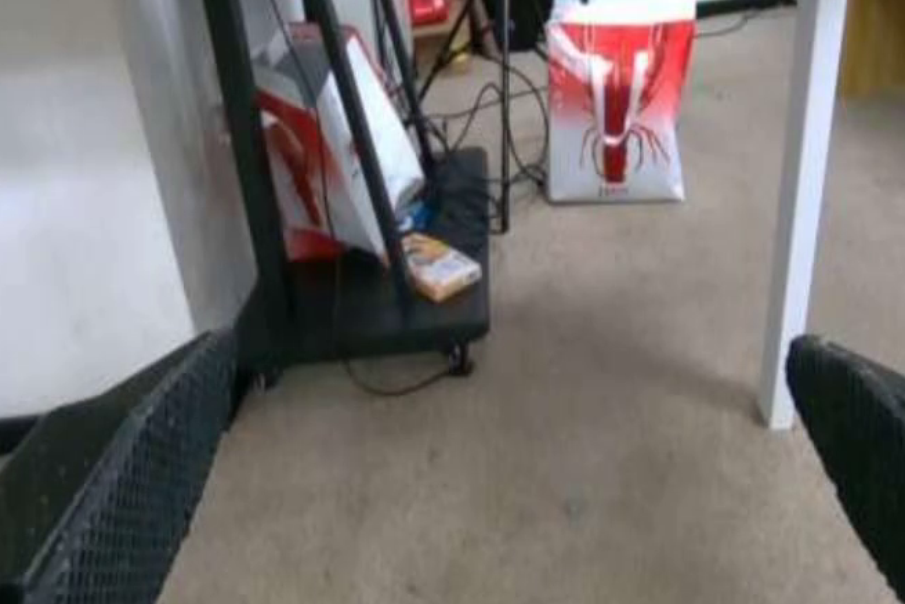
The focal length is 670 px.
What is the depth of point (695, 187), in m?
1.455
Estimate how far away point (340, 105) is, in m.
1.000
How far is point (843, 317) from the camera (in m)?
1.019
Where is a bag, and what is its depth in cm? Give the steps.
Position in the image: (622, 50)
Endpoints: (549, 97), (680, 97)
Apparent size = 680 − 549 = 131 px
True size ≈ 26.1 cm
Distance = focal length × true size ÷ apparent size = 670 × 26.1 ÷ 131 = 133.5 cm
